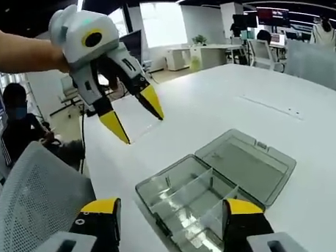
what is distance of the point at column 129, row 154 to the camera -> 37.6 centimetres.
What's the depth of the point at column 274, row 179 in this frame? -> 20.4 centimetres.
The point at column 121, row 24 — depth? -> 353.8 centimetres.
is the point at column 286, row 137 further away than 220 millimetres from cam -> Yep.
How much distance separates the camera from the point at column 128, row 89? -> 21.2 centimetres.
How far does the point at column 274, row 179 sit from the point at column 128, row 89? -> 27.3 centimetres.
